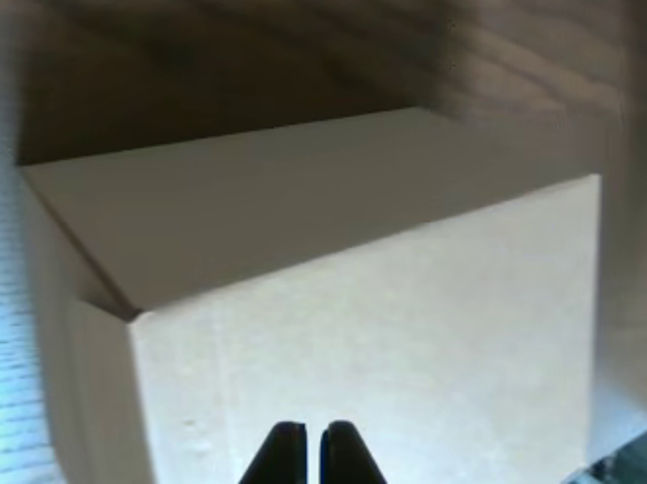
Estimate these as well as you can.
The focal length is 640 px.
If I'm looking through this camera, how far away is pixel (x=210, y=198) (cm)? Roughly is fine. 20
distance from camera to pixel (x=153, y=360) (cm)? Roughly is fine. 14
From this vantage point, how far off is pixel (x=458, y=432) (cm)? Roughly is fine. 22
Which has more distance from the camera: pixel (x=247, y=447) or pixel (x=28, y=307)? pixel (x=28, y=307)
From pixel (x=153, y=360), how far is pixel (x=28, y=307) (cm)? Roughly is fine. 11
